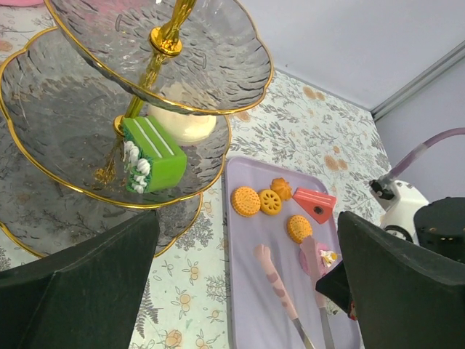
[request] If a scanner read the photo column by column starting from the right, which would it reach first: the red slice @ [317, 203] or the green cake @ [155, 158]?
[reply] the red slice
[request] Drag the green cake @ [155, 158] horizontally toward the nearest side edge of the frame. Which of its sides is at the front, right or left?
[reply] left
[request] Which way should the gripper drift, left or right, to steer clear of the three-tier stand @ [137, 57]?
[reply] right
